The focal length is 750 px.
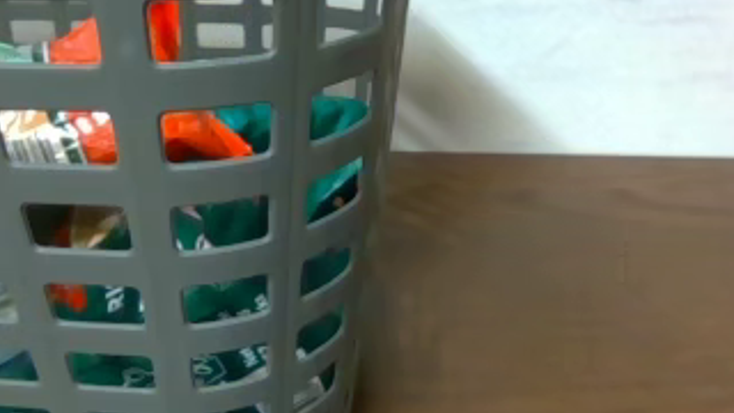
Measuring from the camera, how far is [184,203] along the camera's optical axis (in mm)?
161

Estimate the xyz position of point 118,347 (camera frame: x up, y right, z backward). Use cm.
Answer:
(-3.6, -6.4, -18.5)

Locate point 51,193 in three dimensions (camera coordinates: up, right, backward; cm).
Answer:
(0.3, -7.0, -16.1)

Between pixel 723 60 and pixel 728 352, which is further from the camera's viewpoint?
pixel 723 60

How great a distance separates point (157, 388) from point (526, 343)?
25.3 cm

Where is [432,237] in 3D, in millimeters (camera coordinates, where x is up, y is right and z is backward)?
(-21, 43, -506)

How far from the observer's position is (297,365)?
0.672 feet

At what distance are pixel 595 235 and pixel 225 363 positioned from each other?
365 mm

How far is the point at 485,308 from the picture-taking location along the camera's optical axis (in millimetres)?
430

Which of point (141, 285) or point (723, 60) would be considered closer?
point (141, 285)

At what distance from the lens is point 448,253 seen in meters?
0.487

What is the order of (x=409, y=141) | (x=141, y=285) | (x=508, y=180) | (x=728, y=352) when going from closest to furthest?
(x=141, y=285), (x=728, y=352), (x=508, y=180), (x=409, y=141)

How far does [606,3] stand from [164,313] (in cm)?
49.2

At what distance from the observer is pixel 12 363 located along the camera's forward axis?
19.8 cm

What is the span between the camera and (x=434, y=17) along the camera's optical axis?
0.585 meters

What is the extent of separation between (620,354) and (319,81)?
29.4cm

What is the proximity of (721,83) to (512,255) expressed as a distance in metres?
0.252

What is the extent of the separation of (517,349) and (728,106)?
337 millimetres

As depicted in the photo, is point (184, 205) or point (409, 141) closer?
point (184, 205)

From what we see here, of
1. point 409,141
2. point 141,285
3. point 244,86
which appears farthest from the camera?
point 409,141

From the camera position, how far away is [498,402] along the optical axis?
359mm

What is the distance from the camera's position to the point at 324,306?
0.204 m

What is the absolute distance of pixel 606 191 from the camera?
57.0 centimetres
